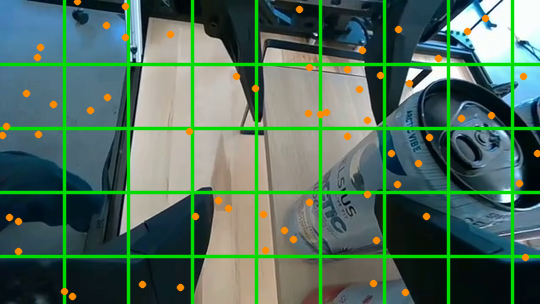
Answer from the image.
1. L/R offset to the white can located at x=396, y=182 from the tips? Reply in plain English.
Around 3.6cm to the right.
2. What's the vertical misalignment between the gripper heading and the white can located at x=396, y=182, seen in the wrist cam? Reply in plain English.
Moving 0.8cm up aligns it.
